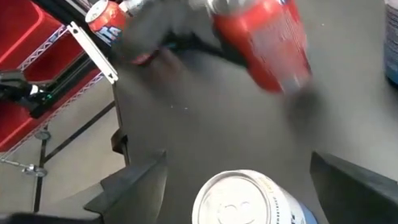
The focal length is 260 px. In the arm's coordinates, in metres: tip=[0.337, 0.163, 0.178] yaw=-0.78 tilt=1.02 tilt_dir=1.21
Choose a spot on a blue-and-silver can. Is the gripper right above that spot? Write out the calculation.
Blue-and-silver can: pixel (251, 218)
Where the gripper would land: (335, 215)
Offset right in the picture ≈ -0.028 m
Offset up in the picture ≈ -0.014 m
Picture right, in the arm's axes = (cos(yaw), sin(yaw)) = (cos(-0.78), sin(-0.78)) = (0.711, -0.703)
Picture up, in the arm's axes = (-sin(yaw), cos(yaw)) = (0.703, 0.711)
Move = offset right × picture right + offset up × picture up = -0.028 × (0.711, -0.703) + (-0.014) × (0.703, 0.711) = (-0.030, 0.010) m
New position = tip + move = (0.337, 0.163) + (-0.030, 0.010) = (0.307, 0.173) m
Distance to move = √((-0.030)² + 0.010²) = 0.032 m
Lined up (within 0.02 m)? 0.032 ≥ 0.02, so no
